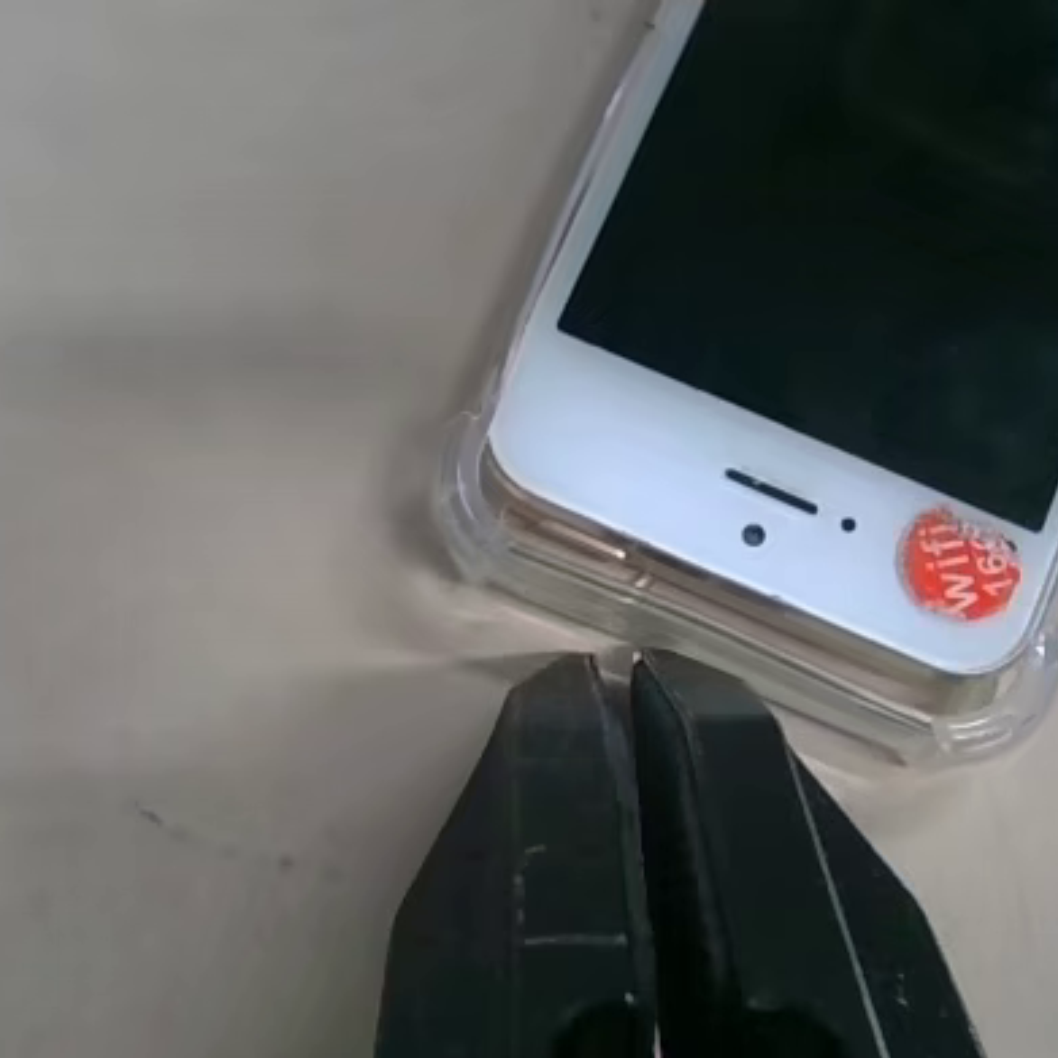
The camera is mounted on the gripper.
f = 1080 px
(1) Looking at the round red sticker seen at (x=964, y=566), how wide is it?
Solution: Roughly 1 centimeter.
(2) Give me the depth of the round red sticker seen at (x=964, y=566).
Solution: About 10 centimeters.
